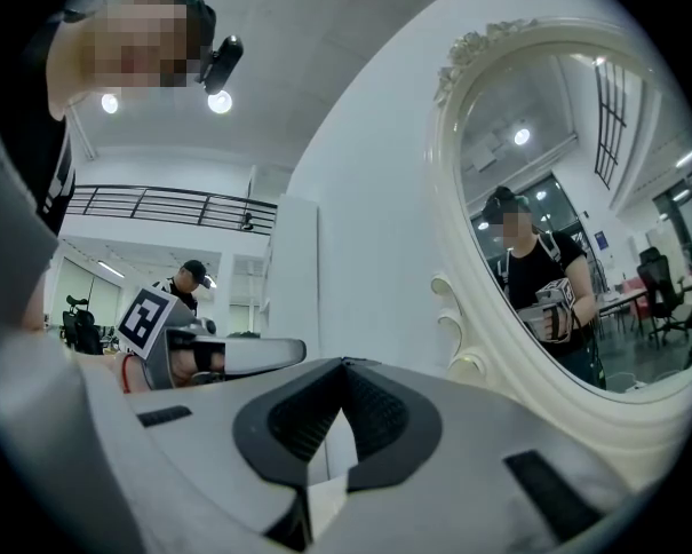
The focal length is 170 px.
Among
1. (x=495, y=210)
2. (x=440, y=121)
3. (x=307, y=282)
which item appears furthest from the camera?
(x=307, y=282)

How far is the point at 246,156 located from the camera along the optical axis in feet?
11.667

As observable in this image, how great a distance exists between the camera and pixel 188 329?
0.129m

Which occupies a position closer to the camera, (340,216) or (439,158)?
(439,158)

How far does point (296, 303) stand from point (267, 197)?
157.56 inches

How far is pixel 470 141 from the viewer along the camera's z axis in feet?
0.789

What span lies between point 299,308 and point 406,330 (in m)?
0.574

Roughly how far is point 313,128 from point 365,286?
4915 millimetres

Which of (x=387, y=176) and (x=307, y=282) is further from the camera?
(x=307, y=282)

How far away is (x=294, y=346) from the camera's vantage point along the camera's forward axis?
161mm

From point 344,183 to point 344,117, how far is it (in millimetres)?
615

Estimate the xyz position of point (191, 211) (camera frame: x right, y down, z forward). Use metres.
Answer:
(-2.947, -1.235, 2.483)

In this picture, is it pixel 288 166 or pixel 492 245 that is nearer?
pixel 492 245

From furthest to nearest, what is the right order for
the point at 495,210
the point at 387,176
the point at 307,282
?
the point at 307,282 > the point at 387,176 > the point at 495,210

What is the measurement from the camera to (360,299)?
0.575m

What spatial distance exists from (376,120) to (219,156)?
4831 millimetres

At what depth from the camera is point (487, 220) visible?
9.05 inches

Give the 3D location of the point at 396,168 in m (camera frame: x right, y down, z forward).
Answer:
(0.156, -0.330, 0.463)

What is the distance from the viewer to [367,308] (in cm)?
53.7

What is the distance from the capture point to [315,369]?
0.287ft

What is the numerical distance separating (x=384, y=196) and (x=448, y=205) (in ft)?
0.968

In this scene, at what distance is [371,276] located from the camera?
1.770 ft

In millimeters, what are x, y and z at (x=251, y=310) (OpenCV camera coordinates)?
(-2161, 784, 3605)
